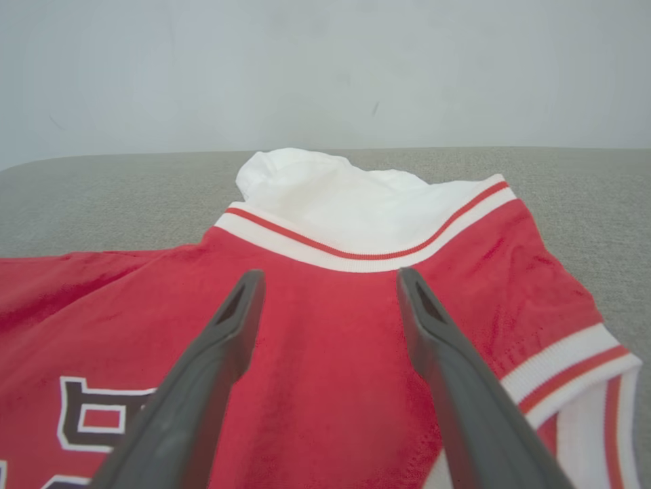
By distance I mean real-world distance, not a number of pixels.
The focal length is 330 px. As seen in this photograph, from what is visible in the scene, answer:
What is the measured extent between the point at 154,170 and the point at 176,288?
226 millimetres

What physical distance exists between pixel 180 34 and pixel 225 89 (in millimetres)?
86

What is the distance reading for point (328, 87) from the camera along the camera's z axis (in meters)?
0.453

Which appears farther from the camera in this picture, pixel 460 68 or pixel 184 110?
pixel 184 110

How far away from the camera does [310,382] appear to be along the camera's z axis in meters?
0.122

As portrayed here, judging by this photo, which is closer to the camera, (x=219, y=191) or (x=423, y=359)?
(x=423, y=359)

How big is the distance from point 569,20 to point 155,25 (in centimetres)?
50.6

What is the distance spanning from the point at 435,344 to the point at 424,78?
1.368 feet

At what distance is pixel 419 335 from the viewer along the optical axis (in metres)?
0.083

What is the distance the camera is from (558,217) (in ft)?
0.596

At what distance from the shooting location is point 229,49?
462 millimetres

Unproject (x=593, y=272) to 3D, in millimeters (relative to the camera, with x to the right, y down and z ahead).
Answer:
(124, 13, 145)

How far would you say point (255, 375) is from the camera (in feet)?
0.418

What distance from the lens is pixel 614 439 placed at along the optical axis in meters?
0.091

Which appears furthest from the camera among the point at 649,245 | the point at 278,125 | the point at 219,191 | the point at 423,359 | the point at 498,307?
the point at 278,125

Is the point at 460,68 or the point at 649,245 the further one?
the point at 460,68

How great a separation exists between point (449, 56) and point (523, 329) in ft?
1.275

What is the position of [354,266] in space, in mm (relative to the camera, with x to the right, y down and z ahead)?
(14, 11, 163)

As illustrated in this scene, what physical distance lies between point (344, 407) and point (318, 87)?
17.08 inches

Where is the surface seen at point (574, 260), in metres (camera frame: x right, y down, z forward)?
(0.121, 0.007, 0.153)

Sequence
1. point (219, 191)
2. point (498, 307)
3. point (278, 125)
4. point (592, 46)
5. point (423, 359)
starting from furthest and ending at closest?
point (278, 125)
point (592, 46)
point (219, 191)
point (498, 307)
point (423, 359)

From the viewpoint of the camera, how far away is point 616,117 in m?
0.372

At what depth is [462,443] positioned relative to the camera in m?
0.059
